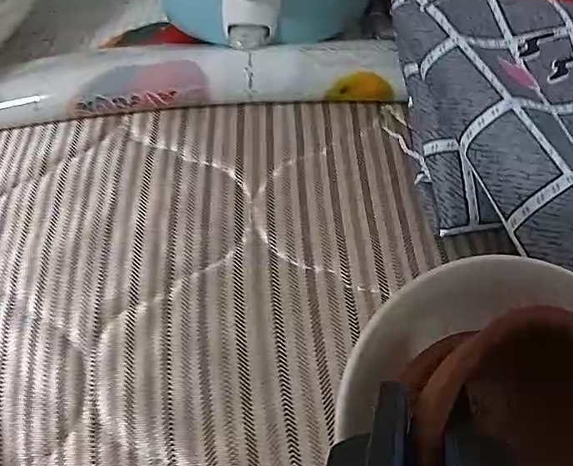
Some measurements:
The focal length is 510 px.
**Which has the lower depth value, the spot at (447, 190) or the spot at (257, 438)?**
spot at (257, 438)

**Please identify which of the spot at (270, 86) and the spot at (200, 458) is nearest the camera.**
spot at (200, 458)

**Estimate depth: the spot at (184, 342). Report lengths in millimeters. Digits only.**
207

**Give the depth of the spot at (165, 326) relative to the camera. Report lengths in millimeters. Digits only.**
211

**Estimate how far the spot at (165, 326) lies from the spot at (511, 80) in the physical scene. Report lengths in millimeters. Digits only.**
192

